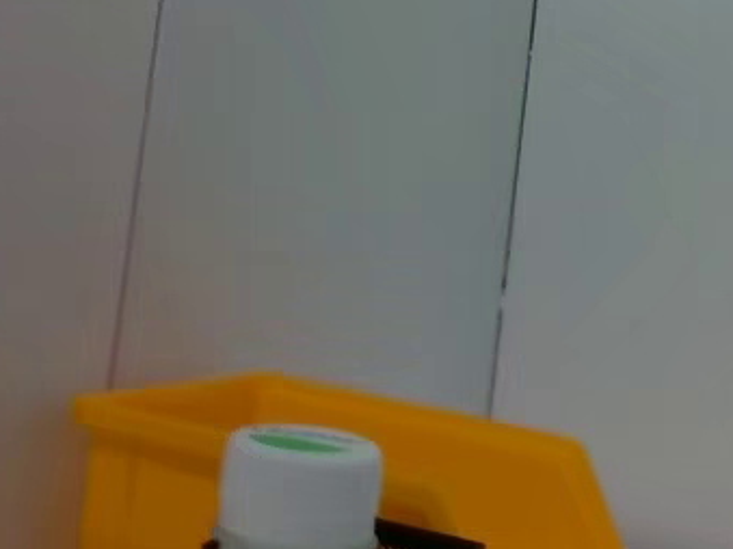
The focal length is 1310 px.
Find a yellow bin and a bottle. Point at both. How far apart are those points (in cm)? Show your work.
Yellow bin: pixel (515, 489), depth ≈ 60.5 cm
Bottle: pixel (299, 487), depth ≈ 24.6 cm
Offset in the image plane ≈ 13.1 cm
Depth offset = 60.5 − 24.6 = 35.9 cm
Straight-line distance = √(offset in the image plane² + depth offset²) = √(13.1² + 35.9²) = 38.2 cm
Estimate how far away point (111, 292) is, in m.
0.615
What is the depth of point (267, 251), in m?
0.718
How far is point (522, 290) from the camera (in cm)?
95.6
